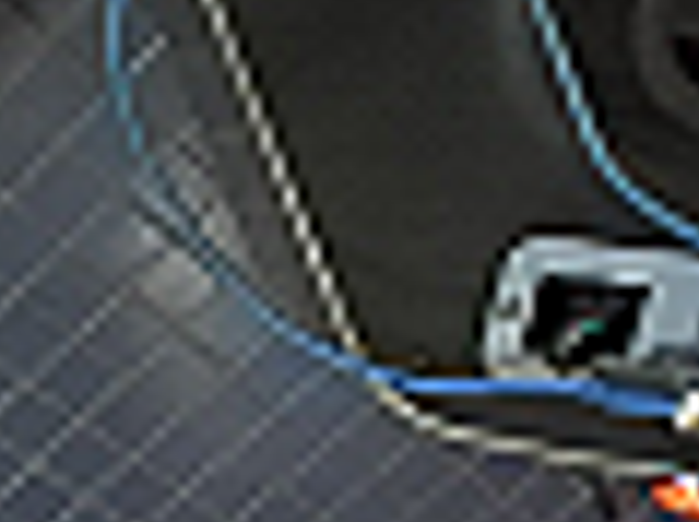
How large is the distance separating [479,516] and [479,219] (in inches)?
22.13

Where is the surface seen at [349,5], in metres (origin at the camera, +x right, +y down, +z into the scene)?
(-0.001, -0.079, 0.327)

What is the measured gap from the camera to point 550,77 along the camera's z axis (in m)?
0.35

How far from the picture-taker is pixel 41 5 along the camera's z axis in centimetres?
62.1

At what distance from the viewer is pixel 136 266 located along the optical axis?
71.4 cm

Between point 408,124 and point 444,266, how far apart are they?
54mm

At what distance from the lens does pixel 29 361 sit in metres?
0.73

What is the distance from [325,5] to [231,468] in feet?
1.78

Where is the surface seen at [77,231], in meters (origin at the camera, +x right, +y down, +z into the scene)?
(-0.183, -0.020, 0.692)

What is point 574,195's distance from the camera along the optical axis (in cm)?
37.1

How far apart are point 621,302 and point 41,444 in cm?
50.7

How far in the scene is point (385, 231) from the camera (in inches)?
14.25

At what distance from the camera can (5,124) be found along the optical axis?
0.65 m

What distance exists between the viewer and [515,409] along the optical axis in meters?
0.39

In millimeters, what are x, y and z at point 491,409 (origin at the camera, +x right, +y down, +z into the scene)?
(49, 53, 392)

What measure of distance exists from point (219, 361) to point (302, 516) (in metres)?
0.16

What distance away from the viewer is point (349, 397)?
31.35 inches

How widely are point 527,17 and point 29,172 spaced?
418mm
